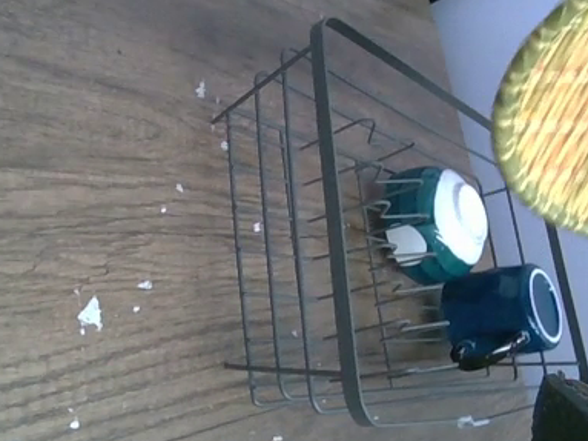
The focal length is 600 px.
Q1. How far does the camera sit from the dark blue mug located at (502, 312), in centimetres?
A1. The camera is 55.7 centimetres from the dark blue mug located at (502, 312).

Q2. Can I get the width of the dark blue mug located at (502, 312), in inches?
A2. 4.2 inches

